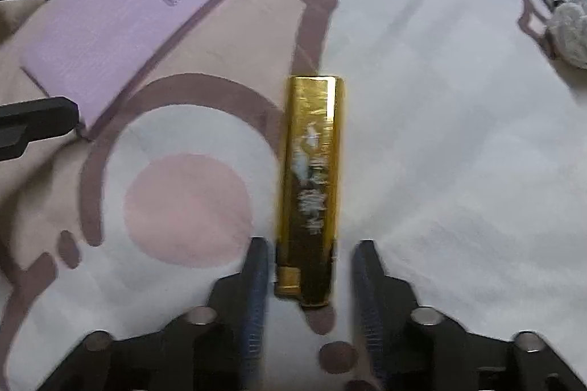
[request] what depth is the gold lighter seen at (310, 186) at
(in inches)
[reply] Roughly 4.6in.
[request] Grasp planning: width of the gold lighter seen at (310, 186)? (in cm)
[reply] 1.9cm, roughly.
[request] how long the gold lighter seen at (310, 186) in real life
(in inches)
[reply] Roughly 3.3in at its longest.
